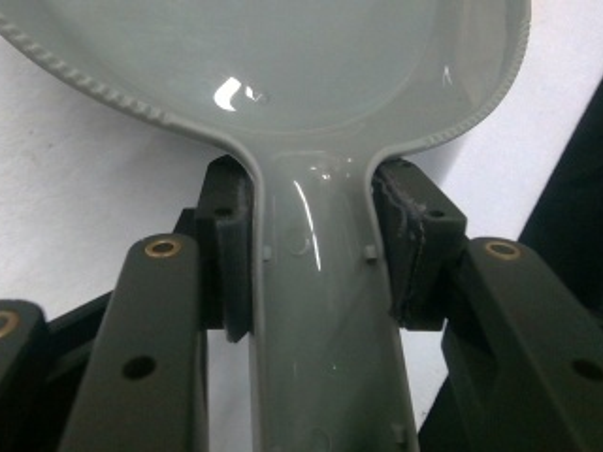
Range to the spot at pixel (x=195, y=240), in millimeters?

80 mm

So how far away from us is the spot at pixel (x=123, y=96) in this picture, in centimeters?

8.8 cm

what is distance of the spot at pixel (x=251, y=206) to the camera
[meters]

0.091 m

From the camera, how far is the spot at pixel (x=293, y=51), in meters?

0.130 m

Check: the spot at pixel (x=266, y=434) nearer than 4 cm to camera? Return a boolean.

False

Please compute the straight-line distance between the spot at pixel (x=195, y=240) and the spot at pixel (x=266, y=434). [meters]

0.040 m

